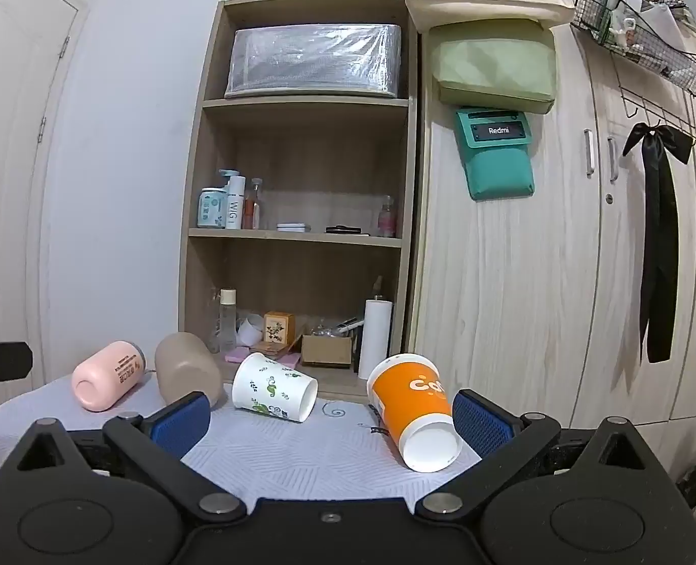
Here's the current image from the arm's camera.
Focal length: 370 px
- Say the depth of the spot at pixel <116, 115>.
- About 111.1 cm.
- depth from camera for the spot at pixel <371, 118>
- About 82.1 cm.
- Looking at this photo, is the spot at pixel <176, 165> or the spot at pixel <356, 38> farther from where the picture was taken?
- The spot at pixel <176, 165>.
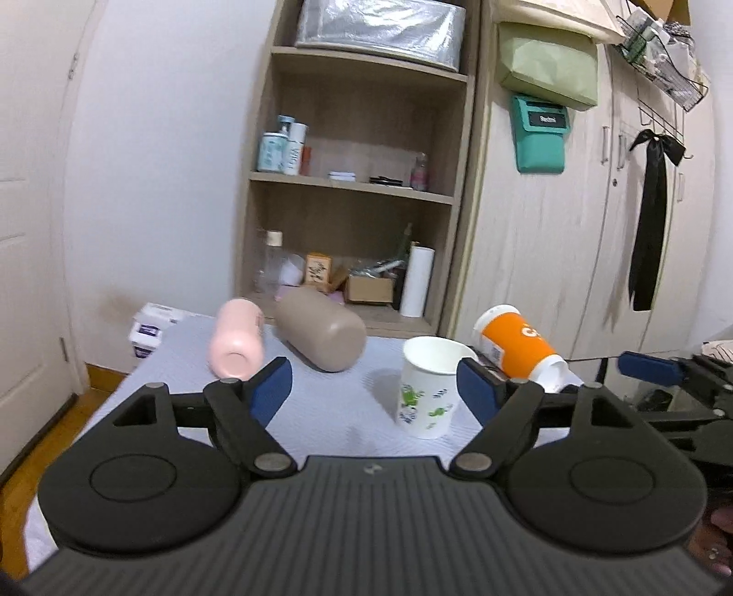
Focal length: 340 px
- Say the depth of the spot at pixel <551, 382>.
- About 37.5 cm.
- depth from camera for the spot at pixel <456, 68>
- About 66.0 cm.
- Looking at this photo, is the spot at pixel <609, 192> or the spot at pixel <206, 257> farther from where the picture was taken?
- The spot at pixel <206, 257>.
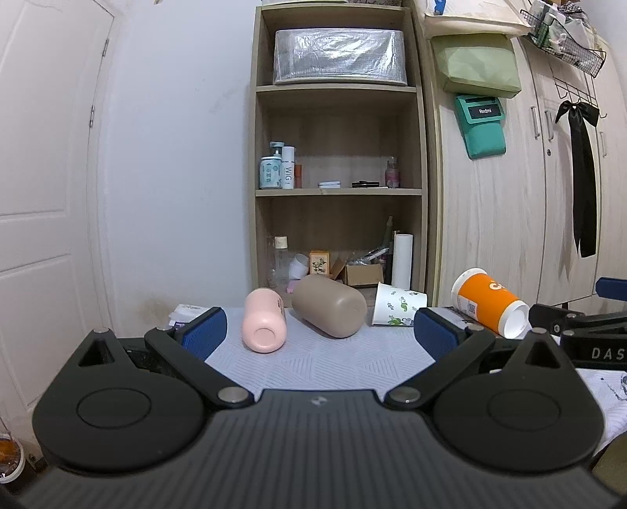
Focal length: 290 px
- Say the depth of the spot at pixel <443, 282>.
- About 73.0 cm.
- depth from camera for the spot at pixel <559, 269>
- About 71.7 cm.
